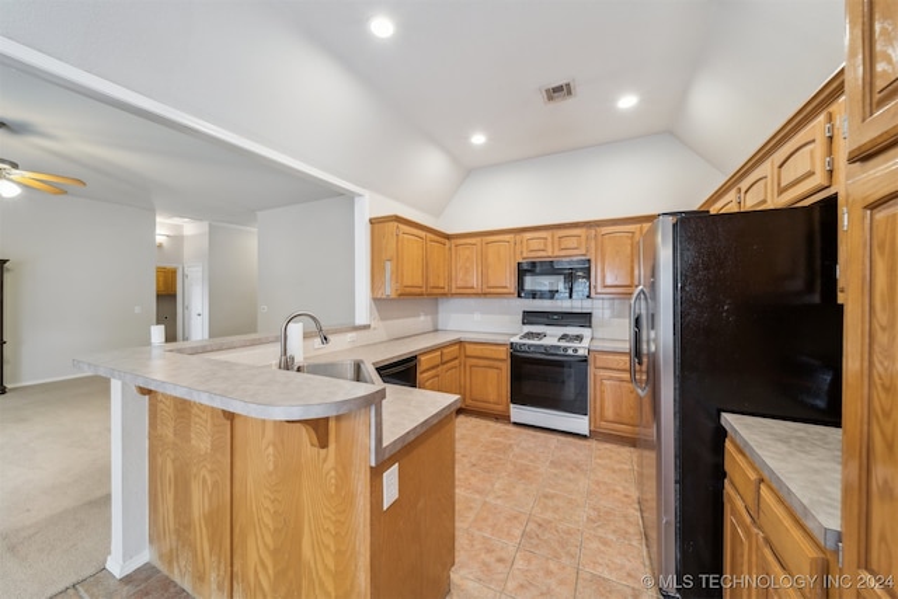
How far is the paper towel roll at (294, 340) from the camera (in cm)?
186.5
